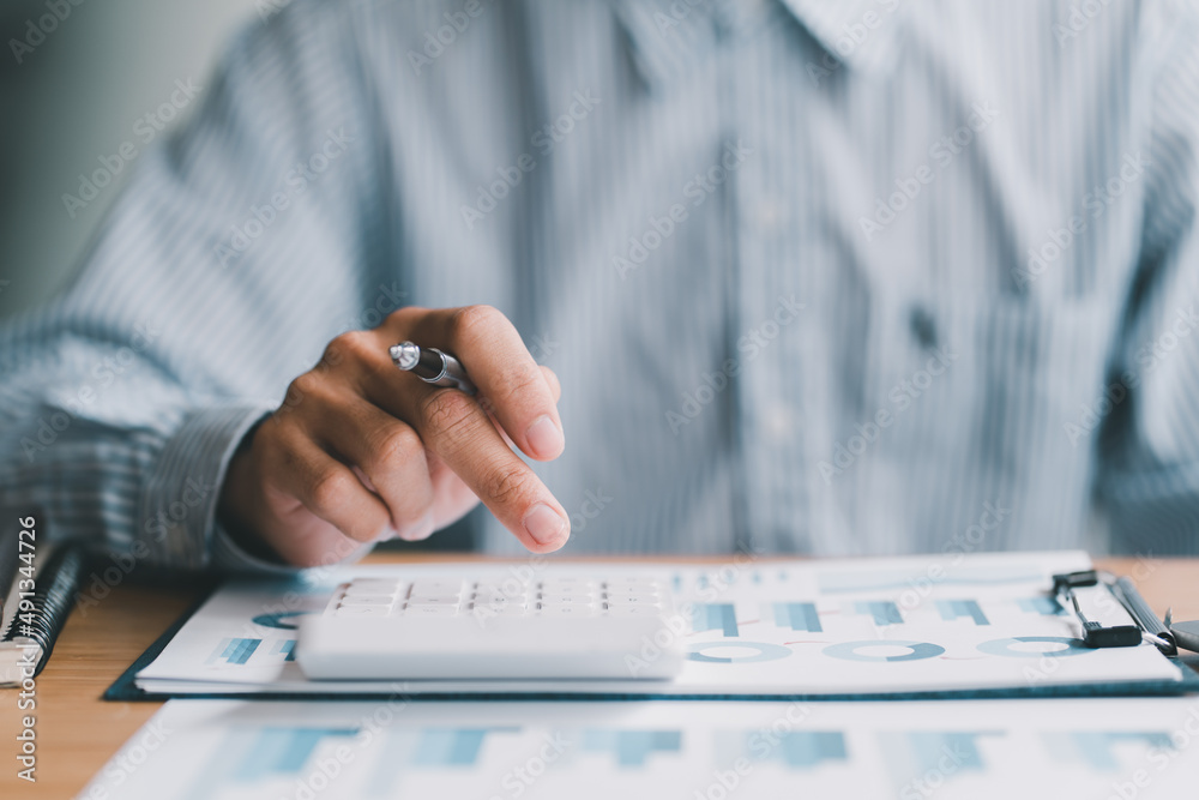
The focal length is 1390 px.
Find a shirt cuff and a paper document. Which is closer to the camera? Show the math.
Shirt cuff: pixel (197, 491), depth ≈ 50.9 cm
Paper document: pixel (734, 632), depth ≈ 42.7 cm
Depths: 42.7 < 50.9
Closer: paper document
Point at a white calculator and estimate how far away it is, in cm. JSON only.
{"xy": [494, 630], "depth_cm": 38.8}
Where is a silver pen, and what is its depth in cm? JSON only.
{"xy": [432, 366], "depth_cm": 44.3}
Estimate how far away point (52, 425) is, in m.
0.56
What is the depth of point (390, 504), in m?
0.46
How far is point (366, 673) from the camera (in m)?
0.39
